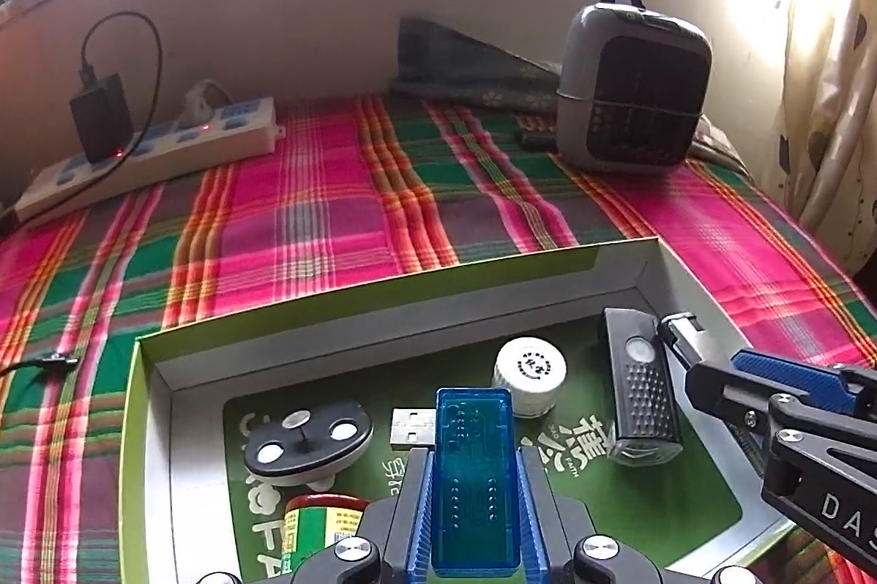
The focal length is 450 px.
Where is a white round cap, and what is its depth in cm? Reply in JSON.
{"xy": [530, 367], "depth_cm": 16.7}
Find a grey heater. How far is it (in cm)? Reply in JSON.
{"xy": [631, 82], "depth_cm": 25.8}
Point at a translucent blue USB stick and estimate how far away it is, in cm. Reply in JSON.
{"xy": [474, 506], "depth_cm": 10.9}
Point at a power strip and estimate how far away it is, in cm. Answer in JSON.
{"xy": [177, 156], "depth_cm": 27.3}
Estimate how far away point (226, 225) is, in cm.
24.1
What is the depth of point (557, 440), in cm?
16.9
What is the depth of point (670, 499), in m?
0.16
